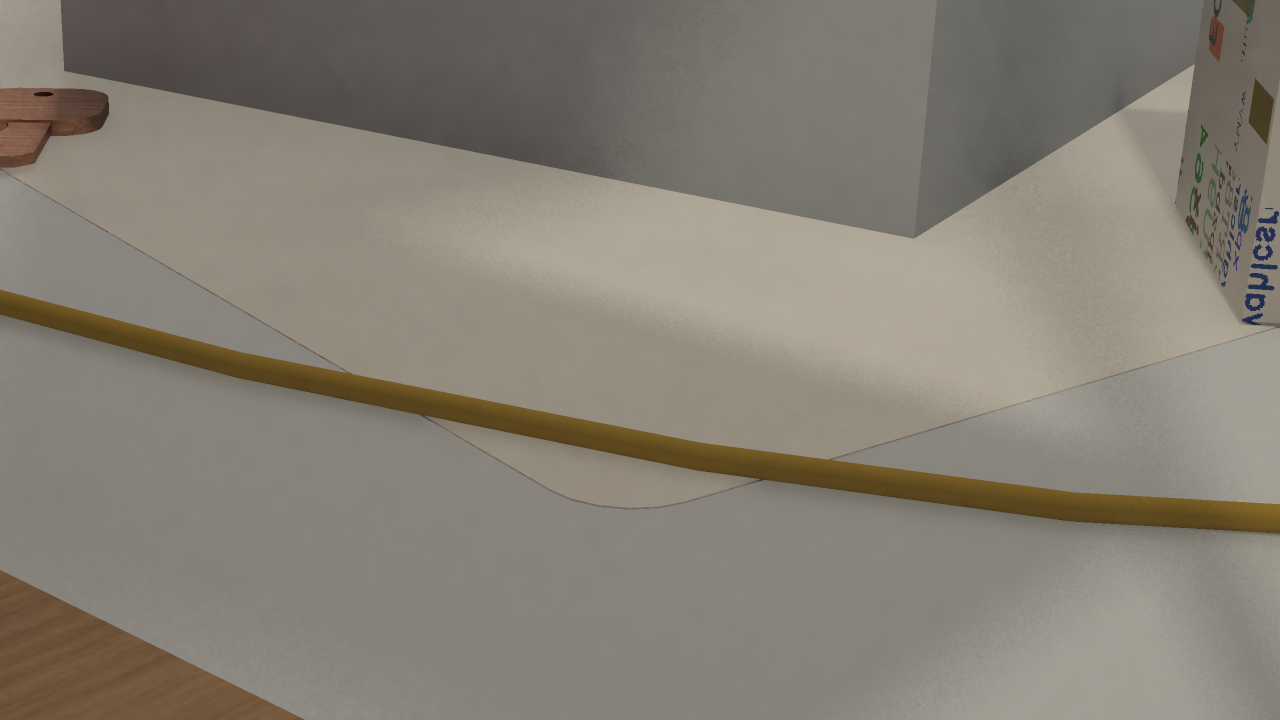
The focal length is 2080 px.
[request] Distance from camera: which is greater, the key seen at <45, 119> or the spot at pixel <486, 716>?
[reply] The key seen at <45, 119>.
[request] For this image, determine the depth of the spot at pixel <690, 492>. Give it in inches.
[reply] 10.3 in.
[request] I'm wondering how far the spot at pixel <134, 626> is from the key seen at <45, 119>. Give it in inches.
[reply] 8.1 in.
[request] How far off is the spot at pixel <98, 328> from whoever took this picture, in inches?
[reply] 11.8 in.
[request] quick check: the spot at pixel <1003, 483> or the spot at pixel <134, 626> closer to cam?
[reply] The spot at pixel <134, 626>.
